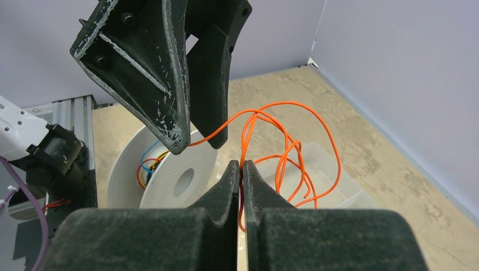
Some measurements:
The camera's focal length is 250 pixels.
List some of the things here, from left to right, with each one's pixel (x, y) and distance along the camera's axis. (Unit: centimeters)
1. white plastic spool: [178, 181], 43.0 cm
2. white plastic bin: [322, 169], 56.6 cm

